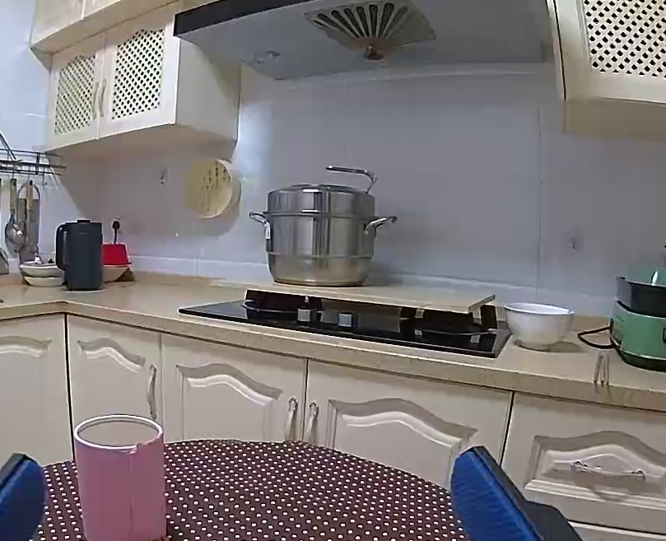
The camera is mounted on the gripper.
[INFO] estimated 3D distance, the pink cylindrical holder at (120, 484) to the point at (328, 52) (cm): 136
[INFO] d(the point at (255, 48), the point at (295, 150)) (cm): 38
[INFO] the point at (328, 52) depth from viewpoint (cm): 143
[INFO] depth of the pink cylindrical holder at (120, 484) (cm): 37
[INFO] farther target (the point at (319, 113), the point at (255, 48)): point at (319, 113)
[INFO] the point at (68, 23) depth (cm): 153
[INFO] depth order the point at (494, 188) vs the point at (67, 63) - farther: point at (67, 63)
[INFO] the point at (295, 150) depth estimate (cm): 164
